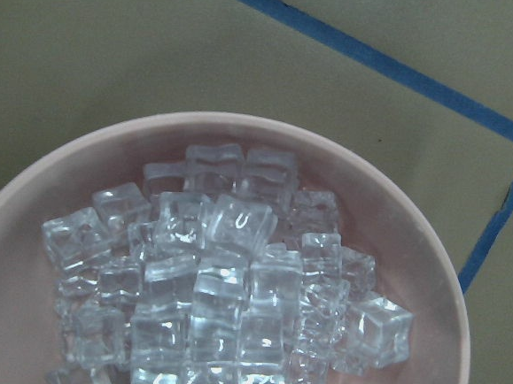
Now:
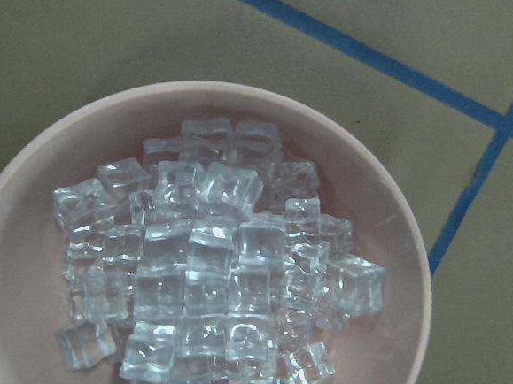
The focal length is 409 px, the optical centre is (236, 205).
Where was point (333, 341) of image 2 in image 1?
[351, 382]
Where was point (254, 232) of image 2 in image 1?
[267, 273]
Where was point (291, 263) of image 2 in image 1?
[307, 303]
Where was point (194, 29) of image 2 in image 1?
[201, 38]
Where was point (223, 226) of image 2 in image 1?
[232, 267]
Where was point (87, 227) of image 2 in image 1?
[80, 263]
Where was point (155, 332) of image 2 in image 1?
[155, 383]
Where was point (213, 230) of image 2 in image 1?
[220, 272]
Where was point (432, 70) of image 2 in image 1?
[462, 85]
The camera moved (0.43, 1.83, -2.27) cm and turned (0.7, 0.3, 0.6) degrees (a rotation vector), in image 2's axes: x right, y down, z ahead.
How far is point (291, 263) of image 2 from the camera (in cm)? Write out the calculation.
Match in image 1: (307, 303)
Lens distortion: small
Corrected for the turn = (307, 303) rotated by (-0.7, -0.3, -0.6) degrees = (306, 307)
Disparity in y = 307 - 263 = 44 px
Pixels from centre = 307 - 205 = 102 px
Depth = (focal length × move down - pixels from centre × move ahead) / disparity = (409 × 1.83 - 102 × (-2.27)) / 44 = (748.47 - (-231.54)) / 44 = 980.01 / 44 = 22.3 cm
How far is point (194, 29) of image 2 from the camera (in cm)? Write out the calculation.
Match in image 1: (201, 38)
Lens distortion: small
Corrected for the turn = (201, 38) rotated by (-0.7, -0.3, -0.6) degrees = (197, 44)
Disparity in y = 44 - 29 = 15 px
Pixels from centre = 44 - 205 = -161 px
Depth = (focal length × move down - pixels from centre × move ahead) / disparity = (409 × 1.83 - (-161) × (-2.27)) / 15 = (748.47 - 365.47) / 15 = 383 / 15 = 25.5 cm
